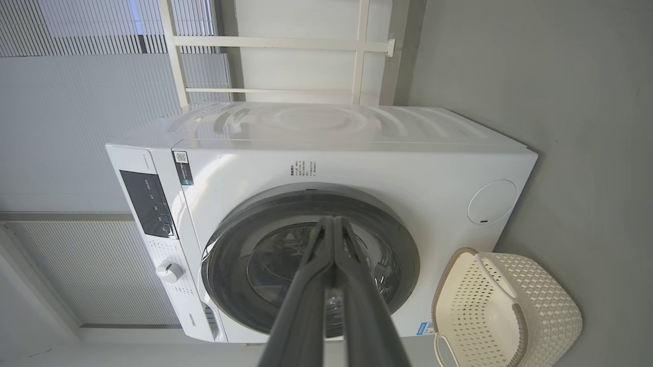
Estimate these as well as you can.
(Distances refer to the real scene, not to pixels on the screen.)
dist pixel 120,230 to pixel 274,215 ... 1513 mm
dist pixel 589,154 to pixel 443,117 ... 312 mm
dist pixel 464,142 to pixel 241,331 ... 698 mm
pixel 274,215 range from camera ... 428 mm
